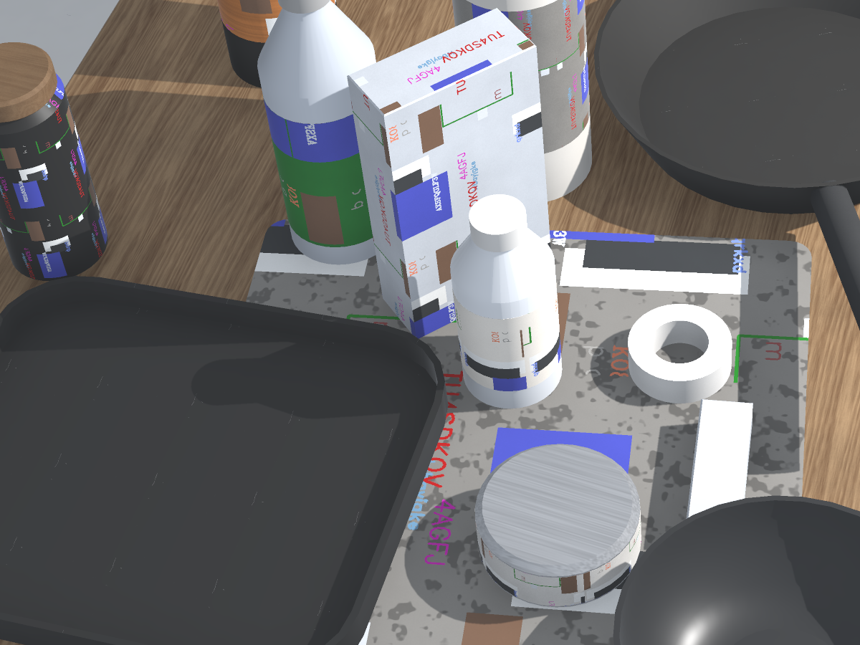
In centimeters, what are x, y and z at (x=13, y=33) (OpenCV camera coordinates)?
(-52.4, -36.4, 257.2)

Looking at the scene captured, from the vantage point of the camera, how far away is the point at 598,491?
1.05 metres

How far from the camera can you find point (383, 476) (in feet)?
3.65

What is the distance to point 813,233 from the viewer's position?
1.21 metres

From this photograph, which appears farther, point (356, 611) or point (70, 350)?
point (70, 350)

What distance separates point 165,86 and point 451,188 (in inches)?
12.45

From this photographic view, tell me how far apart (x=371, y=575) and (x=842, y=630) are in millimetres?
238

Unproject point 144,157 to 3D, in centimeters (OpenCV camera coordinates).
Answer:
(-18.3, -10.6, 131.0)

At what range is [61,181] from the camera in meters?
1.19

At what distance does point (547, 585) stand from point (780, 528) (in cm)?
12.0

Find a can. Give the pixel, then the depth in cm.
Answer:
[558, 525], 103.9 cm

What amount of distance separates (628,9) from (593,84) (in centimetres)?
5.2

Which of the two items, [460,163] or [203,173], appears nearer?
[460,163]

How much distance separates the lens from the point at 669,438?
1.11m

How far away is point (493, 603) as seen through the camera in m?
1.05

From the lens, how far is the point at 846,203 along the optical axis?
45.59 inches

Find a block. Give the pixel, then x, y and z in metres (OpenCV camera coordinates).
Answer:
[720, 454], at (0.153, 0.070, 1.077)

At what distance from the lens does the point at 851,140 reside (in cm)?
125.4

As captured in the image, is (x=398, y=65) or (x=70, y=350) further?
(x=70, y=350)
